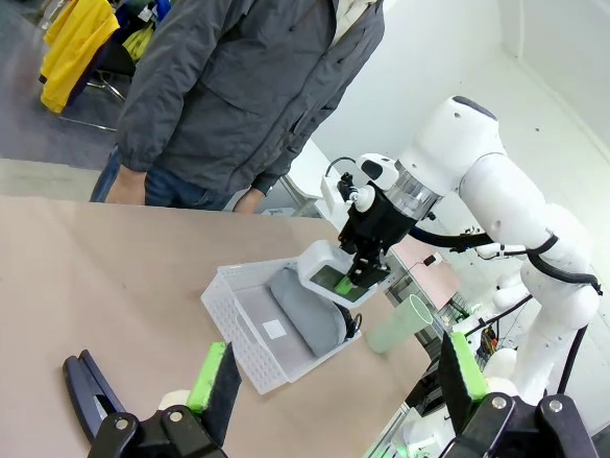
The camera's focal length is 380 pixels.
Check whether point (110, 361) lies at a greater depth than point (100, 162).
No.
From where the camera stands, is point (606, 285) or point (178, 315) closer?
Point (178, 315).
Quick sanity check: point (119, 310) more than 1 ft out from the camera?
Yes.
